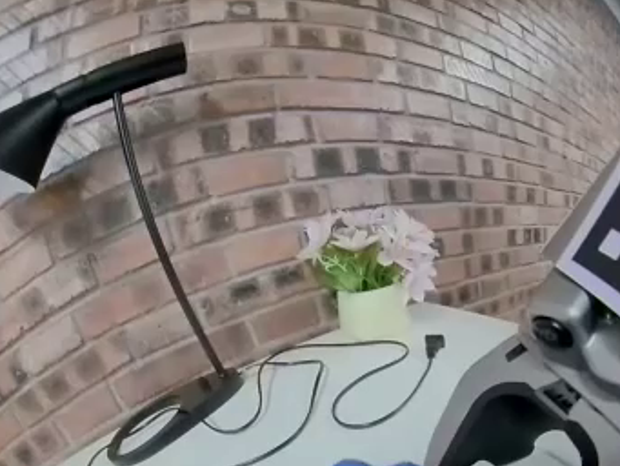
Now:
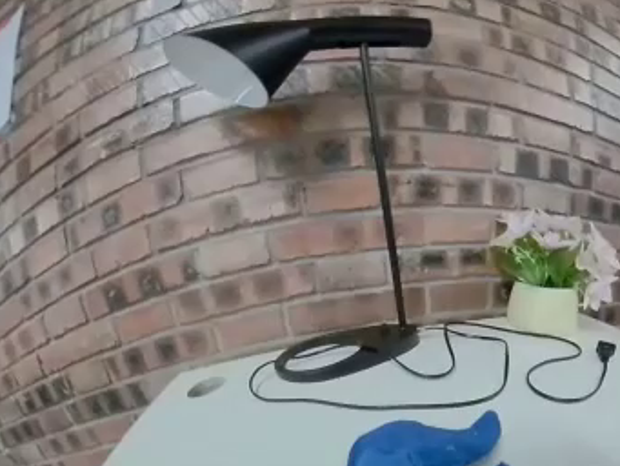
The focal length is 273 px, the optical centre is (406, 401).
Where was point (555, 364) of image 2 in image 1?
[373, 377]
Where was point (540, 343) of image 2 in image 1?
[365, 353]
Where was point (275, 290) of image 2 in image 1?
[96, 369]
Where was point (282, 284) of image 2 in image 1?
[101, 361]
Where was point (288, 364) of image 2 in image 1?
[120, 447]
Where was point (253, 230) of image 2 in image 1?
[60, 315]
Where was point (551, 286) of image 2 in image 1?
[368, 288]
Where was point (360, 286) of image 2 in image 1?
[176, 340]
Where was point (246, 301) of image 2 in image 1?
[74, 387]
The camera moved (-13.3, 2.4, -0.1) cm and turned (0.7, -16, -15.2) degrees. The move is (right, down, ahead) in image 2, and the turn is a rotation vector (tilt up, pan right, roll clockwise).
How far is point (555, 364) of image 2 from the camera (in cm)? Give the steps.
In image 1: (373, 377)
Lens distortion: too large to triangulate
Estimated depth ≈ 32.4 cm
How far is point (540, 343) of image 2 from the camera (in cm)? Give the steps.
In image 1: (365, 353)
Lens distortion: too large to triangulate
Estimated depth ≈ 38.7 cm
